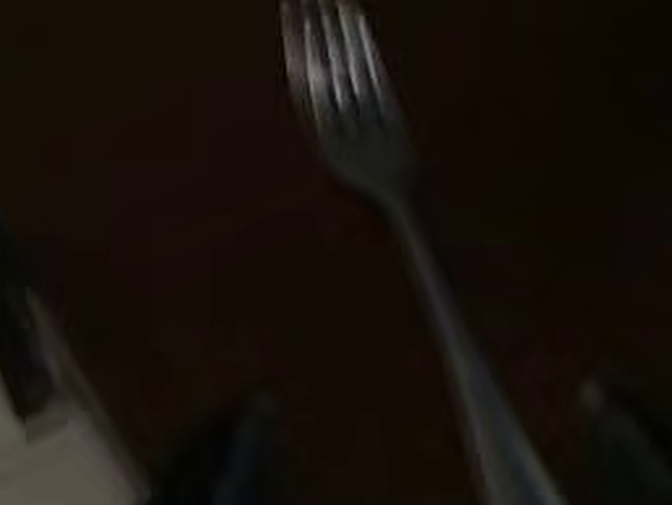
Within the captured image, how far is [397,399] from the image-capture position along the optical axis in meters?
0.249

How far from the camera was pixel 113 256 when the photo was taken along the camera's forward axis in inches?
10.46

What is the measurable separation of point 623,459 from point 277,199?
7.43 inches

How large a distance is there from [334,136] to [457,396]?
8.2 cm

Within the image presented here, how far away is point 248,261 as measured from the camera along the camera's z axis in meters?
0.268

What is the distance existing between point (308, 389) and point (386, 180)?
0.210 feet

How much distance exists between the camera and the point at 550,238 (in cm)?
27.9

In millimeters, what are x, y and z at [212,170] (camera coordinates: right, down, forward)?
(-32, -21, 283)

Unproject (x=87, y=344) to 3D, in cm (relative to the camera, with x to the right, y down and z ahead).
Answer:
(-5.8, 2.2, 25.1)

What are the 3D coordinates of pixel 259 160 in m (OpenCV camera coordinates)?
(-0.020, -0.024, 0.285)

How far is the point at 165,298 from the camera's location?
0.854 ft

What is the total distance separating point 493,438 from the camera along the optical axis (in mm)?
243

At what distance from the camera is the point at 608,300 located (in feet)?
0.883

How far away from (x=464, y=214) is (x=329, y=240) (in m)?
0.037

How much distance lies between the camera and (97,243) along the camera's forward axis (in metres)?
0.267

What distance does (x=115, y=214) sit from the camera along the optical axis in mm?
273
